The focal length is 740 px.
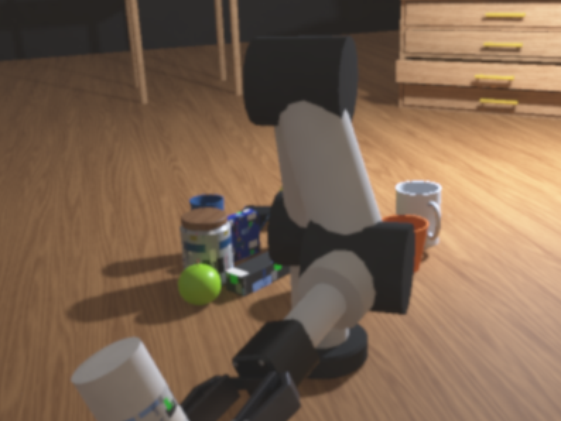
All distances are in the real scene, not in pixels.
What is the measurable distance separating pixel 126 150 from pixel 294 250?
137.9 cm

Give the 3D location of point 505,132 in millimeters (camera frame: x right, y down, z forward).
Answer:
(671, -233, 2237)

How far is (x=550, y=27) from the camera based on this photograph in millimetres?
2290

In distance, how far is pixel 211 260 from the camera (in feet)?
4.130

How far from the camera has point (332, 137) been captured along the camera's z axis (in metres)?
0.818

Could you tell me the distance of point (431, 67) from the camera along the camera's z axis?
2435mm

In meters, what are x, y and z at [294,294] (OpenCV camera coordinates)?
(0.019, 0.115, 1.005)

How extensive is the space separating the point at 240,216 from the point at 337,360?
1.526ft

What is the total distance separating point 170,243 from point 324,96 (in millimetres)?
756

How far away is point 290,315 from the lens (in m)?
0.729

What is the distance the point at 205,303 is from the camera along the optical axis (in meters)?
1.210

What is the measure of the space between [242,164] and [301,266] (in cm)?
124.9

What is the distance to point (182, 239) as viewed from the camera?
1266 mm

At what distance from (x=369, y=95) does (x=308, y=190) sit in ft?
6.897

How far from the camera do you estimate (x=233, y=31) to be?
9.530 ft

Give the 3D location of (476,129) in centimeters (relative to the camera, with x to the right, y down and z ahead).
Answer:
(60.0, -24.7, 228.5)

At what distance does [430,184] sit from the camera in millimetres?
1448
